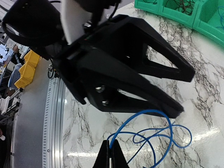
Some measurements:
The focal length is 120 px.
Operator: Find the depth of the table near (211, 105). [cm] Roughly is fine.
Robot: The camera is 18cm from the table near (211, 105).
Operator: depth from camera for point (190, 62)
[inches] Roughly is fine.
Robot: Somewhere near 9in.
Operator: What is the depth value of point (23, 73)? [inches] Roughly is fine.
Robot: 24in from the camera.
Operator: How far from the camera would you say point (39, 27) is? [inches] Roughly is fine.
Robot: Roughly 4in.
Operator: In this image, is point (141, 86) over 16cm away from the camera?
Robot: No.
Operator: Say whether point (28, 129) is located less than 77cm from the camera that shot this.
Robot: Yes.
